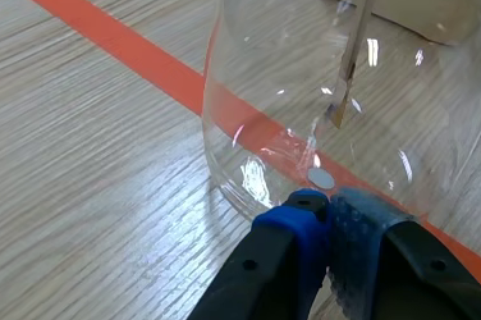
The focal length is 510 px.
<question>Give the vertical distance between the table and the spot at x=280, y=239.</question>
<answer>Its height is 6.8 centimeters.</answer>
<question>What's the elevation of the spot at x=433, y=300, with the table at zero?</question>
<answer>Its height is 8.0 centimeters.</answer>
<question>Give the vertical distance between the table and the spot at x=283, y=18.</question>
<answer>Its height is 7.7 centimeters.</answer>
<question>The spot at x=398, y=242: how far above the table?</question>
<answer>Its height is 7.4 centimeters.</answer>
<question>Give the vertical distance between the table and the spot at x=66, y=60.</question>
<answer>Its height is 0.0 centimeters.</answer>
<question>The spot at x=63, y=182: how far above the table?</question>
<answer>Its height is 0.0 centimeters.</answer>
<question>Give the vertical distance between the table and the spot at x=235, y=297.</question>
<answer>It's 7.8 centimeters up.</answer>
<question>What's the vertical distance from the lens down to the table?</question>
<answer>It's 15.5 centimeters up.</answer>
